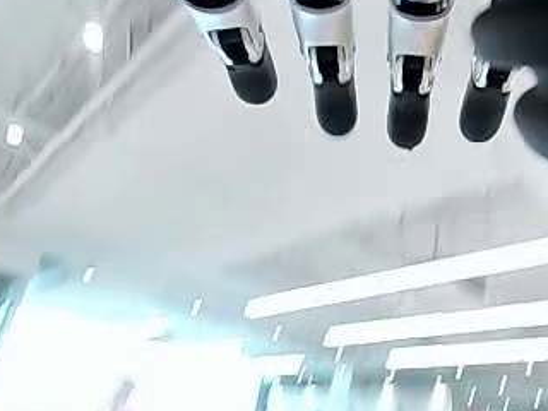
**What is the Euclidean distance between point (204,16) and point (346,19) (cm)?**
around 4.1 cm

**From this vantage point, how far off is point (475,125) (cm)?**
around 17.5 cm

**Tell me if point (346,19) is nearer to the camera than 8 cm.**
no

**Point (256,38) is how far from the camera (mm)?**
around 162 mm

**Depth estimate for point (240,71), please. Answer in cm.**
around 17.2 cm

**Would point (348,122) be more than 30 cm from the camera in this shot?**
no

